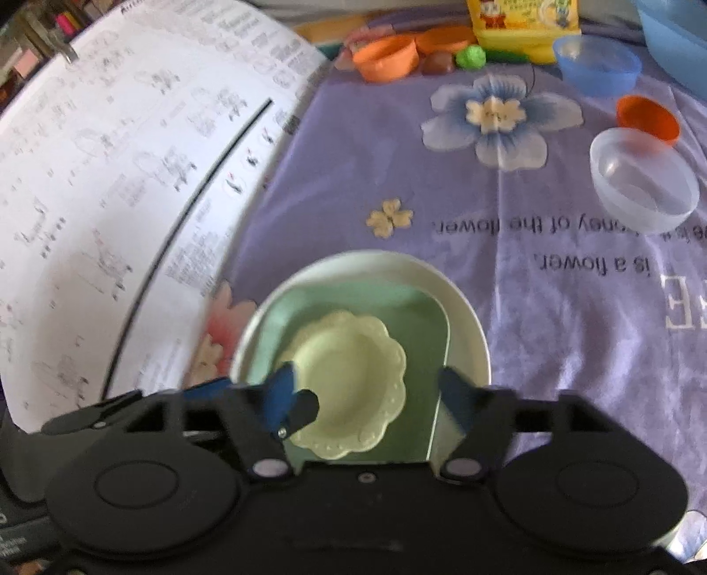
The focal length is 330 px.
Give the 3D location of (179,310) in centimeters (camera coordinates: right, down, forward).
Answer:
(-21.2, 2.1, 32.9)

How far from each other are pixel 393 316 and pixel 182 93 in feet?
1.466

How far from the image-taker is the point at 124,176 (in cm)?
31.2

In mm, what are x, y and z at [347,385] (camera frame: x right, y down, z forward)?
(-12, 62, 208)

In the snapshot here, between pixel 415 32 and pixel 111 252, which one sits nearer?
pixel 111 252

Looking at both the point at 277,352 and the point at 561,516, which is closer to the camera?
the point at 561,516

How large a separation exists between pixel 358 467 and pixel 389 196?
25.6cm

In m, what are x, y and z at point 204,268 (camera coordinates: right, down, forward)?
(-0.189, -0.027, 0.352)

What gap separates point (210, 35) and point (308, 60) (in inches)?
7.80

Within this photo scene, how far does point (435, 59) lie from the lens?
34.2cm

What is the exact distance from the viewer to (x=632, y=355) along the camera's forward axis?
148 mm

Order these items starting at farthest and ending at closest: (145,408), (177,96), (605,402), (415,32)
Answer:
(415,32), (177,96), (605,402), (145,408)

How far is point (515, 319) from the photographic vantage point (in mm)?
192

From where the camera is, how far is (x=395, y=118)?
1.098 ft

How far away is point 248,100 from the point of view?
41.6cm

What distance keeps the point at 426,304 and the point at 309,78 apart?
518mm

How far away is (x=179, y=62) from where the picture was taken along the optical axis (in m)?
0.361

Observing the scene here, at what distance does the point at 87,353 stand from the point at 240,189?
11.10 inches

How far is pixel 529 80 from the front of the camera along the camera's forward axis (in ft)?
0.945

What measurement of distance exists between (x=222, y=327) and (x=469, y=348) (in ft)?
0.781

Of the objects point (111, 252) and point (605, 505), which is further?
point (111, 252)

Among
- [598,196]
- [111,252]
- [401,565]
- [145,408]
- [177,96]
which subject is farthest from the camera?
[177,96]

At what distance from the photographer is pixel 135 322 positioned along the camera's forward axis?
0.301 meters
